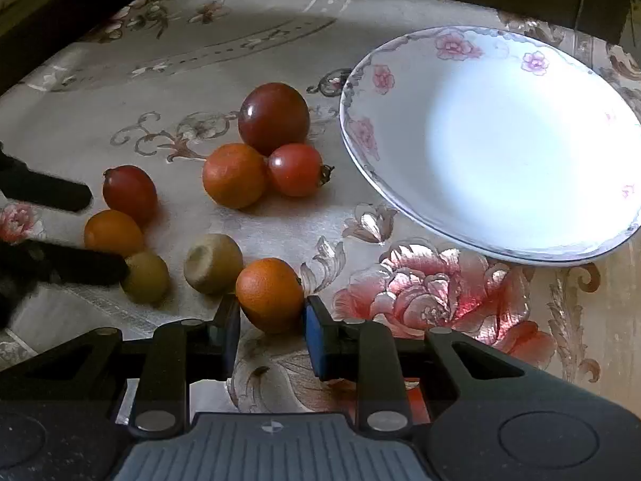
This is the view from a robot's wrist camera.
Splitting the photo down the middle, which half would be safe to throw away if the part of the white floral plate located at column 486, row 135 is needed, left or right?
left
Does hugging the right side of the frame give less or more clearance from the white floral plate located at column 486, row 135 than hugging the left side?
less
